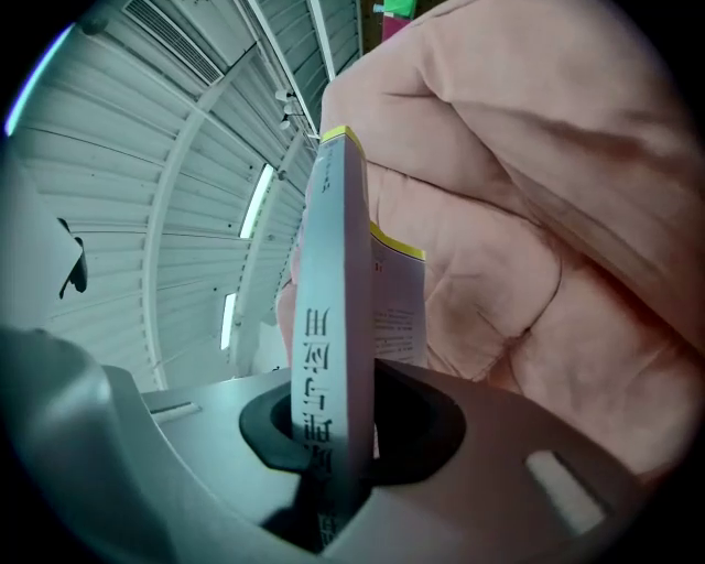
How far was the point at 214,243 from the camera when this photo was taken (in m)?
2.021

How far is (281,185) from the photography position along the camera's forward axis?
2.281 meters

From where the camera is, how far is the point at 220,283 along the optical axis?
8.200 ft

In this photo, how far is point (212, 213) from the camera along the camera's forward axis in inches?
68.67

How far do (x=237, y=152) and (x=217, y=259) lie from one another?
63.52 inches

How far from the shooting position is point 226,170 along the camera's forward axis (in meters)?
1.588

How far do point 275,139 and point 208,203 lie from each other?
1.362 metres

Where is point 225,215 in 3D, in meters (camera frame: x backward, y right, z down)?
(-1.970, -1.870, -0.904)

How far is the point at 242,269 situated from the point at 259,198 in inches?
55.20

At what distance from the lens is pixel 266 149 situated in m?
1.917

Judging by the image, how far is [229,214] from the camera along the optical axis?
6.643 ft

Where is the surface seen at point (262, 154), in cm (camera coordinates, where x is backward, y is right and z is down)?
(-193.0, -134.7, -180.6)

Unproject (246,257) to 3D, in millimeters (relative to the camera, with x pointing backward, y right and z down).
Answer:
(-2818, -2051, -389)

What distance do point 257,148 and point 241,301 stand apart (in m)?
2.584

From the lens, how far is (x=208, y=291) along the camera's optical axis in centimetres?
229.5

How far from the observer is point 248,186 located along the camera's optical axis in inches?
81.32
